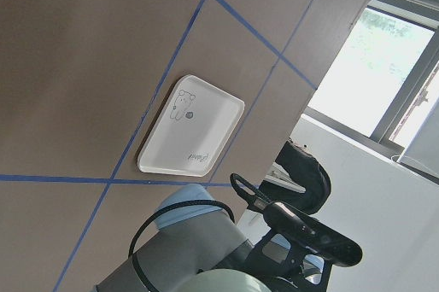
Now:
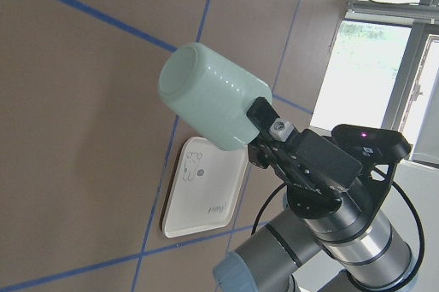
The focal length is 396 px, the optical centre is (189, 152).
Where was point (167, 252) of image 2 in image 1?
[137, 186]
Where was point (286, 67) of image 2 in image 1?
[302, 31]
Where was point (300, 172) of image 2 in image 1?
moved
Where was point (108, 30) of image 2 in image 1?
out of view
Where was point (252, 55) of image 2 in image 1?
[271, 5]
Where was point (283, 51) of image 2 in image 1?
[304, 13]
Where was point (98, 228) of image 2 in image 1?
[70, 140]
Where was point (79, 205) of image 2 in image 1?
[54, 109]
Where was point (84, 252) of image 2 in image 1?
[51, 161]
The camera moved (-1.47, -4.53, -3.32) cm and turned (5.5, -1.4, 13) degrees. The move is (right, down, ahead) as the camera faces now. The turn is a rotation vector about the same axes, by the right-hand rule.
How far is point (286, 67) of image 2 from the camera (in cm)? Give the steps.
Same point in image 1: (302, 31)
Lens distortion: small
Without the rotation = (302, 31) rotated by (-5.5, 1.4, -13) degrees = (284, 48)
Disparity in y = 48 - 67 = -19 px
Pixels from centre = 48 - 152 = -104 px
Depth = (focal length * move down - pixels from centre * move ahead) / disparity = (396 * (-4.53) - (-104) * (-3.32)) / (-19) = (-1793.88 - 345.28) / (-19) = -2139.16 / (-19) = 112.6 cm
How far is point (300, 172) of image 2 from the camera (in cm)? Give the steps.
Same point in image 1: it moved, so can't triangulate
Estimated depth: about 38.0 cm
